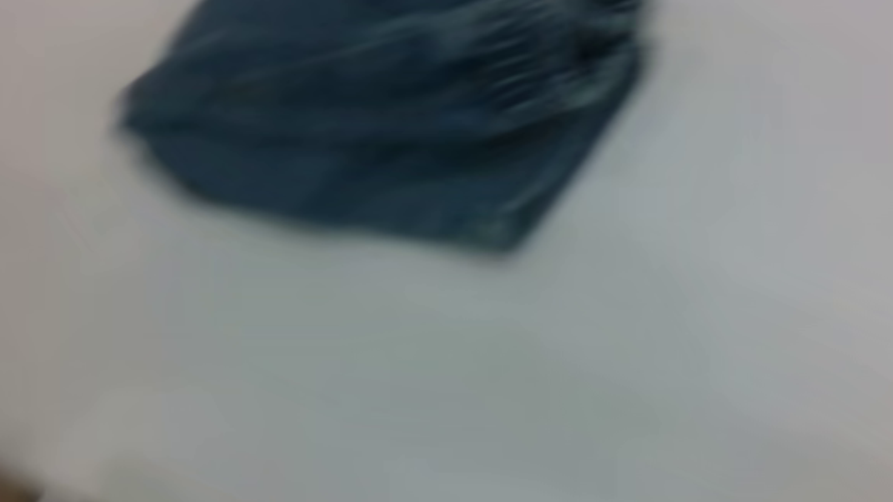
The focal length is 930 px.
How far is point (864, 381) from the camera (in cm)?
45.4
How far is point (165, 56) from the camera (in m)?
0.561
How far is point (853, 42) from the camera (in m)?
0.563
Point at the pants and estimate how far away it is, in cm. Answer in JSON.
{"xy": [393, 105], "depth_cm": 51.7}
